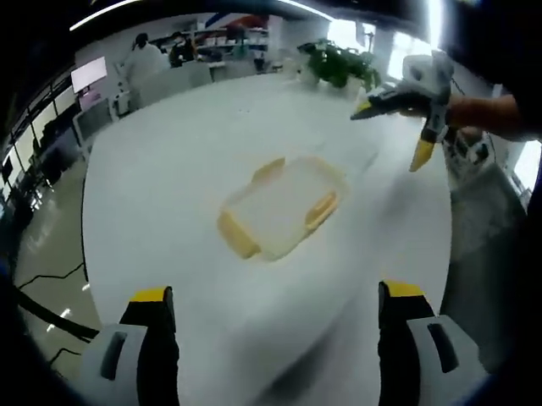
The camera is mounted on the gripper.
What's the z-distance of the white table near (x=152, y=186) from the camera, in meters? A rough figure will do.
around 0.27m

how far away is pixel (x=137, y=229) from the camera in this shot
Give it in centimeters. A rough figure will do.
around 21cm

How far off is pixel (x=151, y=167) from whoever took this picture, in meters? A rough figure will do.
around 0.30m

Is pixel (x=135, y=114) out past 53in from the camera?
no

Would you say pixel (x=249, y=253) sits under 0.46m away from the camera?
yes

